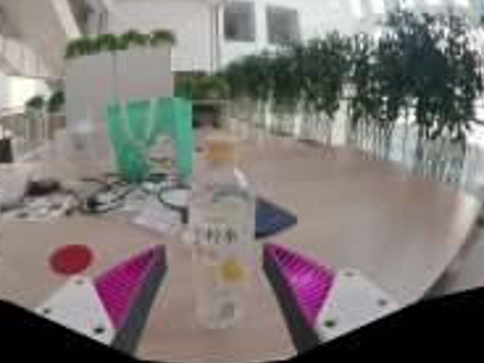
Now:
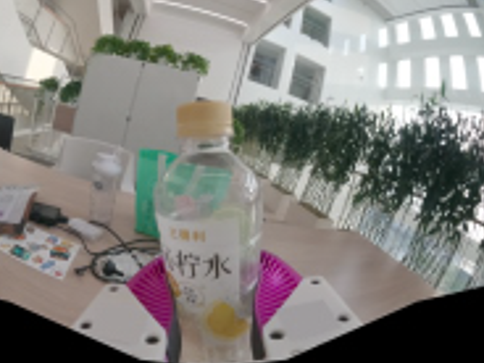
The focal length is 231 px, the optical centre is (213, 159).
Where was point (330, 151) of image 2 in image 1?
[313, 82]
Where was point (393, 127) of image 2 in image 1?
[367, 44]
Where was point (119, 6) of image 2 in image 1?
[80, 12]
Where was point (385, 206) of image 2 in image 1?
[381, 121]
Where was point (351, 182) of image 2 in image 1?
[343, 108]
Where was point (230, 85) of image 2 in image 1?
[209, 51]
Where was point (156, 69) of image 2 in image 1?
[127, 54]
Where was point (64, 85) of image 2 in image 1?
[48, 98]
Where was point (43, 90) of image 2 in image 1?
[30, 110]
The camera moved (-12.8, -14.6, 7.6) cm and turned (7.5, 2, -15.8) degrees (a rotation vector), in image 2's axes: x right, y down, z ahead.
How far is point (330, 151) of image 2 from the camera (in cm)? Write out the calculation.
Same point in image 1: (313, 82)
Lens distortion: too large to triangulate
Depth by eye ≈ 279.6 cm
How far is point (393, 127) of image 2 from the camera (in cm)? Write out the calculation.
Same point in image 1: (367, 44)
Lens distortion: too large to triangulate
Depth by eye ≈ 194.3 cm
